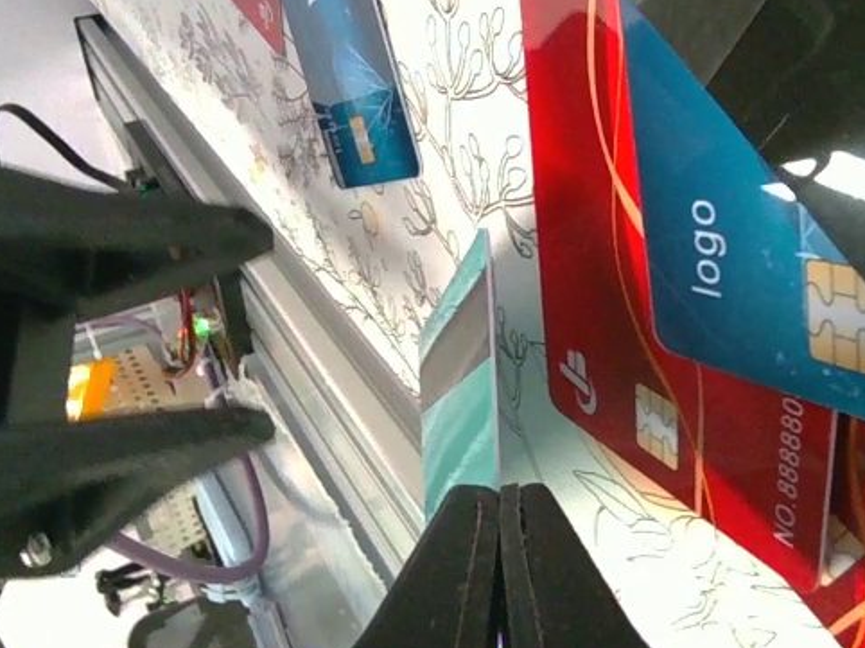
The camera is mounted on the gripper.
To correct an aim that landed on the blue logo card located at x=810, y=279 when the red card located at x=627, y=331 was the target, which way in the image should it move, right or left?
left

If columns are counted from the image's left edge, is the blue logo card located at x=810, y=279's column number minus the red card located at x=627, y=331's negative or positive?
positive

